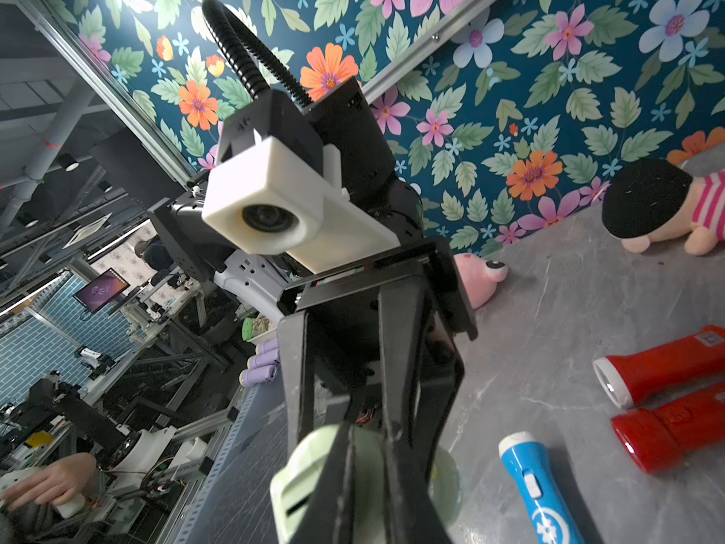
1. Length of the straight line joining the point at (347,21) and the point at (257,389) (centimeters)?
81.7 cm
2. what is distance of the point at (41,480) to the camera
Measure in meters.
0.722 m
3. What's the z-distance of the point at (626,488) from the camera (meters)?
0.285 m
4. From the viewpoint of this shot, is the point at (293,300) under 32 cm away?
yes
